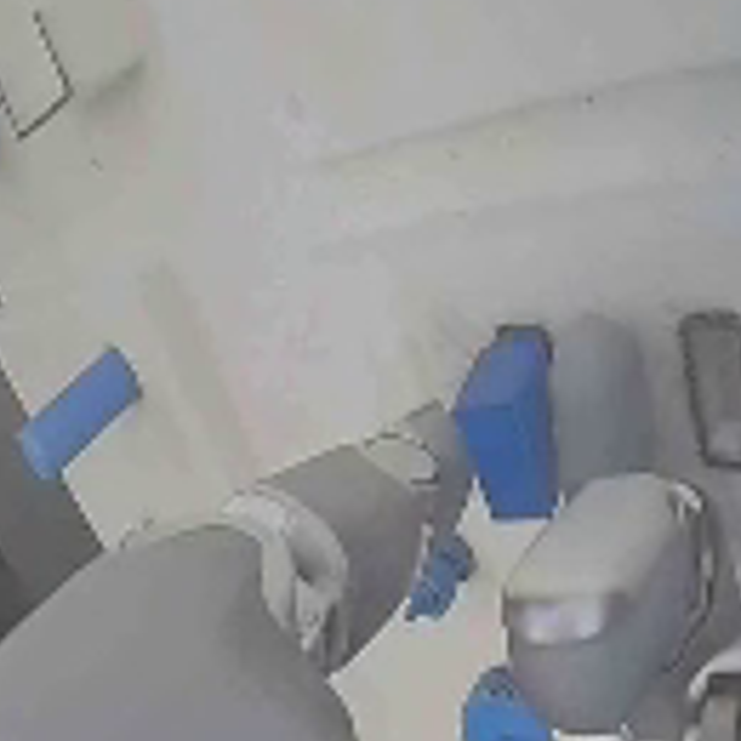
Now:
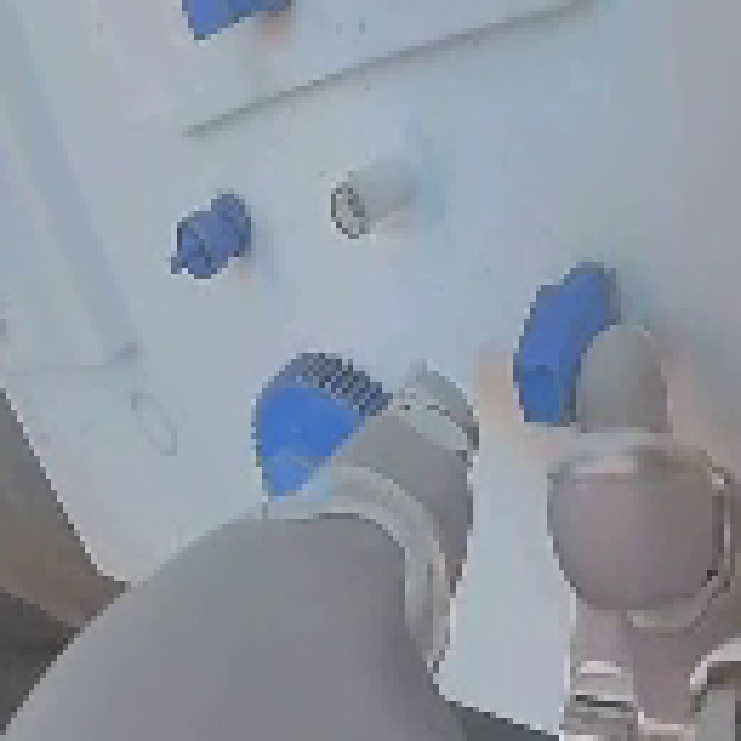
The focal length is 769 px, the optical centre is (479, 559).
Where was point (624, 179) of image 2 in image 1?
out of view
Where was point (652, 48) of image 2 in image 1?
out of view
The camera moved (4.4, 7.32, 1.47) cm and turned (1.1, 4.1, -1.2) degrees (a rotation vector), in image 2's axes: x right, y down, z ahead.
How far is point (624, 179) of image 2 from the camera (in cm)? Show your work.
Match in image 1: out of view, so can't triangulate
Estimated depth ≈ 12.8 cm
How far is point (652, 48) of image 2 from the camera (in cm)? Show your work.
Match in image 1: out of view, so can't triangulate
Estimated depth ≈ 11.2 cm
